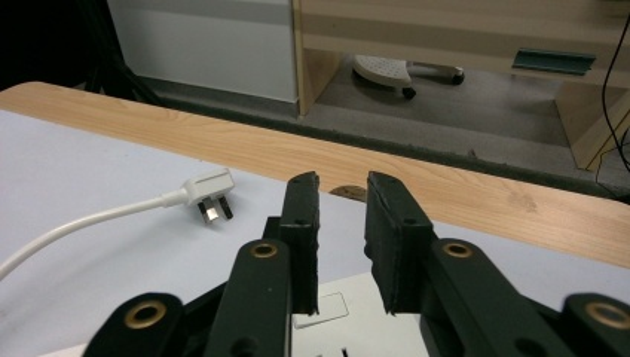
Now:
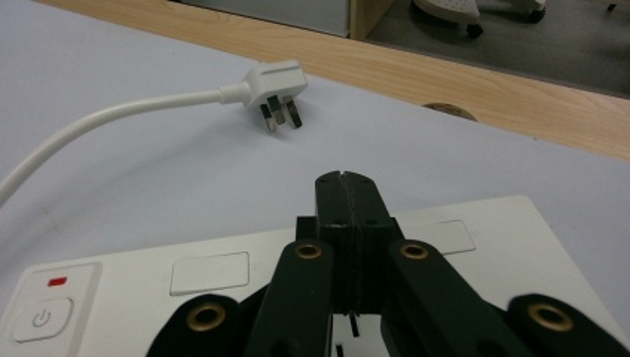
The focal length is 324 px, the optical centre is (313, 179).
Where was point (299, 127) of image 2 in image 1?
[230, 218]
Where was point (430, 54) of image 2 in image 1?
[372, 114]
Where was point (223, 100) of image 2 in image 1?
[165, 205]
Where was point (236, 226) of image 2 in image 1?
hidden
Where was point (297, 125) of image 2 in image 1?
[229, 217]
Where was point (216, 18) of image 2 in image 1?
[165, 115]
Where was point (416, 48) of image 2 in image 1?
[360, 109]
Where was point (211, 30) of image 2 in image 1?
[161, 127]
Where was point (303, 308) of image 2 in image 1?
on the gripper
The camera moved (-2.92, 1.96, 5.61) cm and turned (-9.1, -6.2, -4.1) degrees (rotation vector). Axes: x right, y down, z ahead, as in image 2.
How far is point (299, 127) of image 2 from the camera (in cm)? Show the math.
Same point in image 1: (230, 218)
Lens distortion: small
With the camera's turn undone = (230, 218) rotated by (9.1, 6.2, 4.1) degrees = (266, 161)
Parallax in y = 161 - 127 = 34 px
Pixels from centre = 161 - 179 = -18 px
Depth = (focal length × move down - pixels from centre × move ahead) / parallax = (324 × 1.96 - (-18) × 5.61) / 34 = (635.04 - (-100.98)) / 34 = 736.02 / 34 = 21.6 cm
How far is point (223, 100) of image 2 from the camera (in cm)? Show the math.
Same point in image 1: (165, 205)
Lens distortion: small
With the camera's turn undone = (165, 205) rotated by (9.1, 6.2, 4.1) degrees = (206, 144)
Parallax in y = 144 - 100 = 44 px
Pixels from centre = 144 - 179 = -35 px
Depth = (focal length × move down - pixels from centre × move ahead) / parallax = (324 × 1.96 - (-35) × 5.61) / 44 = (635.04 - (-196.35)) / 44 = 831.39 / 44 = 18.9 cm
